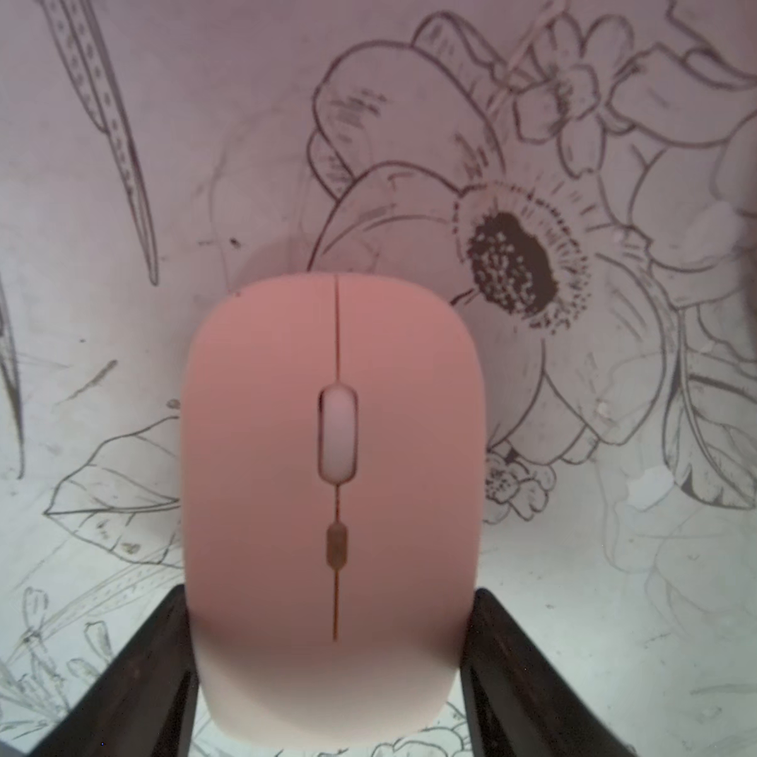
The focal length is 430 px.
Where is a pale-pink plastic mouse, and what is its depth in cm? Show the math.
Location: (278, 398)
Edges: (183, 510), (481, 510)
Size in the image = 481 - 183 = 298 px
Physical size: about 5.6 cm
Depth = focal length * physical size / size in the image = 430 * 5.6 / 298 = 8.1 cm
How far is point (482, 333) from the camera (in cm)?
9.4
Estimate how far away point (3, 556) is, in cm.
10.5
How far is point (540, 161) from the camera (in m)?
0.084
